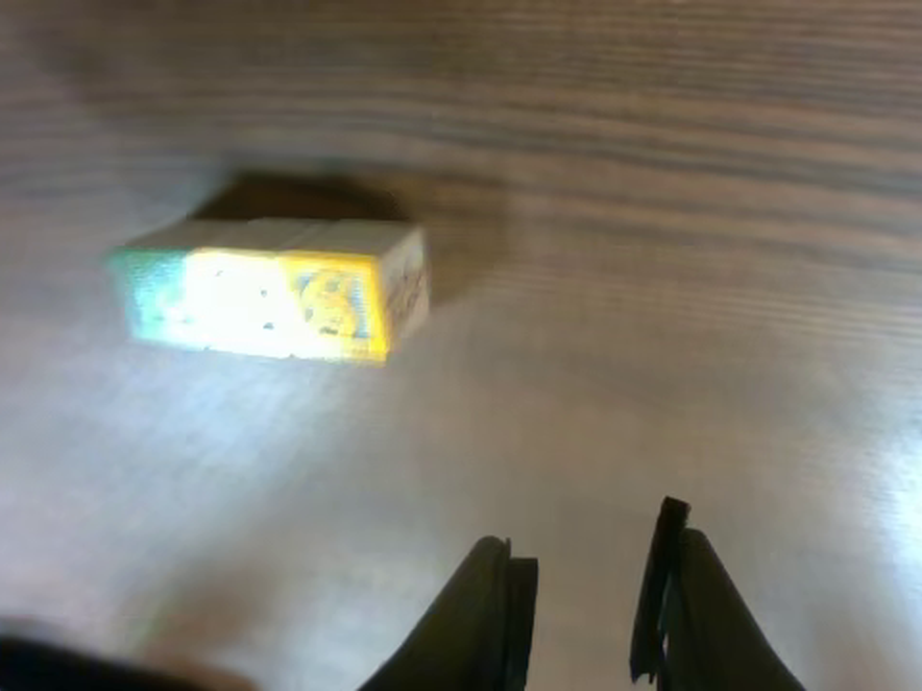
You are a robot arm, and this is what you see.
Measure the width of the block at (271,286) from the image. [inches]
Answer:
1.7 in.
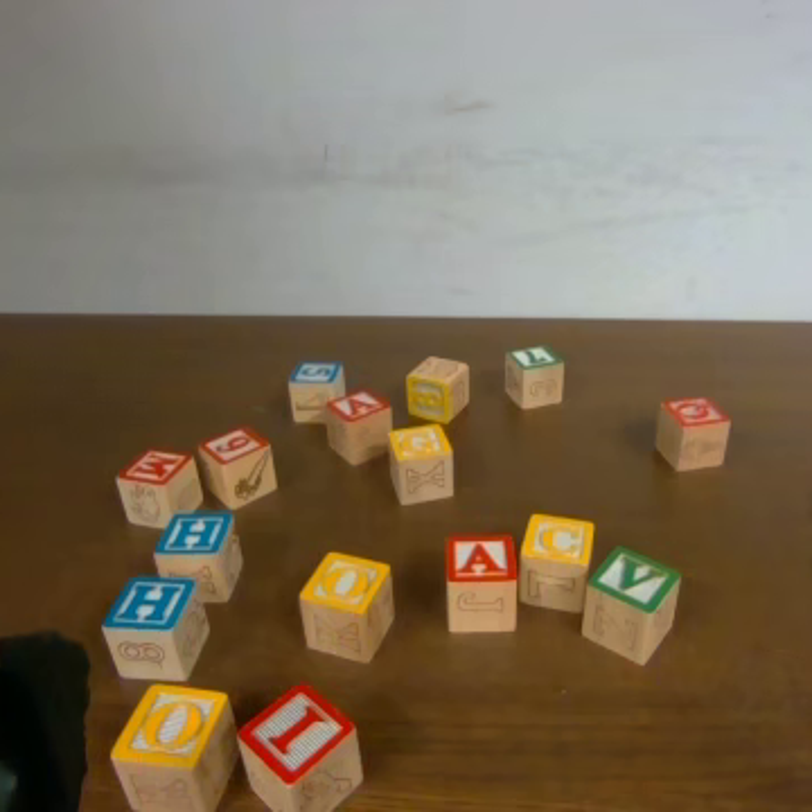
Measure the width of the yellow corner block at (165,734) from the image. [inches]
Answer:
1.2 in.
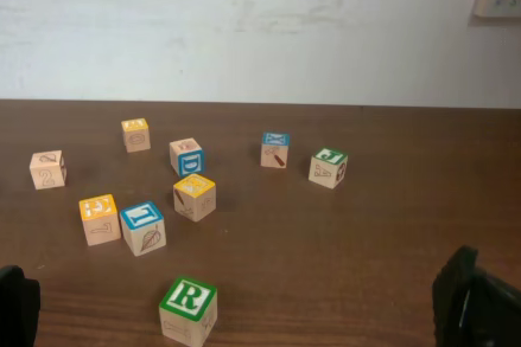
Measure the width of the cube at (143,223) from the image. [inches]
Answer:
1.3 in.
